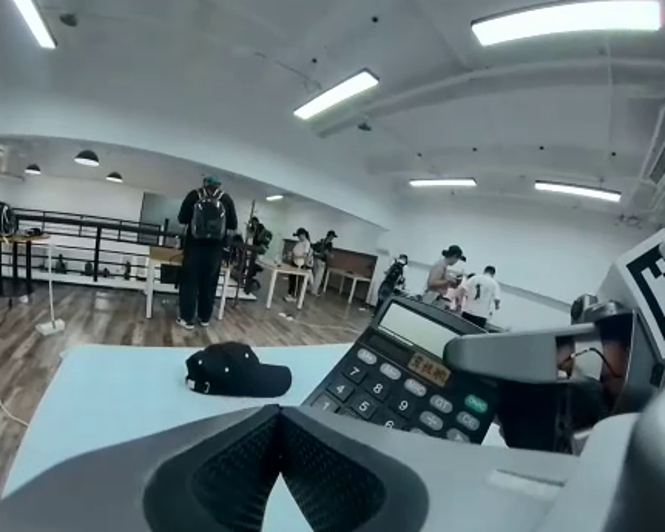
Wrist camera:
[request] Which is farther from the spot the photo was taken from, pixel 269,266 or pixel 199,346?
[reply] Pixel 269,266 lies farther out.
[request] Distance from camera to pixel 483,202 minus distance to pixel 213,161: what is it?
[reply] Just about 1.47 m.
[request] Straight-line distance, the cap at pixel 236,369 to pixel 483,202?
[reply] It comes to 5.59 m.
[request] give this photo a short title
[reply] gripper over a busy workroom table
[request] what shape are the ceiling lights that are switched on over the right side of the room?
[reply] long rectangles
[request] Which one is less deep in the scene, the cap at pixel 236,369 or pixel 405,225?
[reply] The cap at pixel 236,369 sits closer.
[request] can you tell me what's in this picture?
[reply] a gripper is held over a light blue table with a black cap and a dark calculator on it, while several people stand around other tables in a big room with a wood-look floor.
